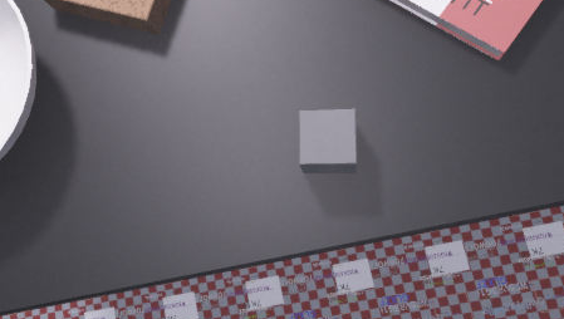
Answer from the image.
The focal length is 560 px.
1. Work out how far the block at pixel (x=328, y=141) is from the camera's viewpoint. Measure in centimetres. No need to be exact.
35
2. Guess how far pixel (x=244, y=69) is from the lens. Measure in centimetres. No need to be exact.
41
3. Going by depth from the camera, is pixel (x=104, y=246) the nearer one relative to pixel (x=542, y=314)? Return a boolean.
true
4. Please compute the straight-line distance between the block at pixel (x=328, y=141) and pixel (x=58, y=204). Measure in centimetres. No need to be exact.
20
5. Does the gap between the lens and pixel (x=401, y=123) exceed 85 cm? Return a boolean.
false
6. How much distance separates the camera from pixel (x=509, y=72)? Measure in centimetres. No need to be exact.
38
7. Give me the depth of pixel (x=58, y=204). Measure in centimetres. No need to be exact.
40
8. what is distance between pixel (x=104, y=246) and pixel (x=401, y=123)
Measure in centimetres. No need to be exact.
22
